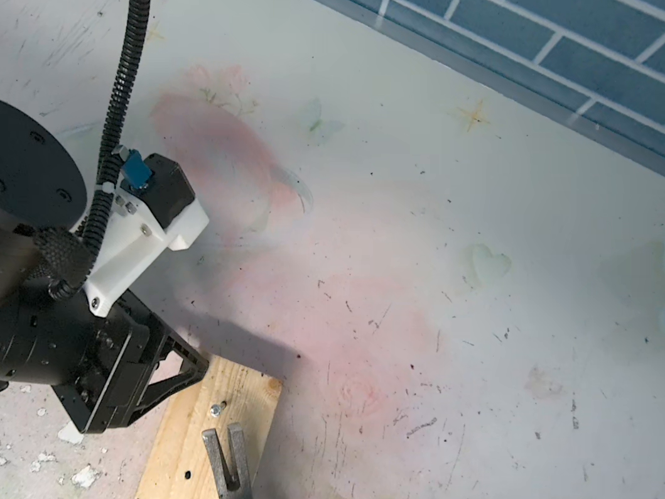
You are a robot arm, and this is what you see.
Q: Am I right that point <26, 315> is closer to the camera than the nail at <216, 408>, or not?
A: yes
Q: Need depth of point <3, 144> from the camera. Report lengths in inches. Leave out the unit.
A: 5.1
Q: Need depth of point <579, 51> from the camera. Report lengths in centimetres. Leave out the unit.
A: 45.0
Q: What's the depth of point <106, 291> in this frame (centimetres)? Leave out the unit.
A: 19.6
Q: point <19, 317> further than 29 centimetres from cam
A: no
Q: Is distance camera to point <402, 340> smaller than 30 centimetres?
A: no
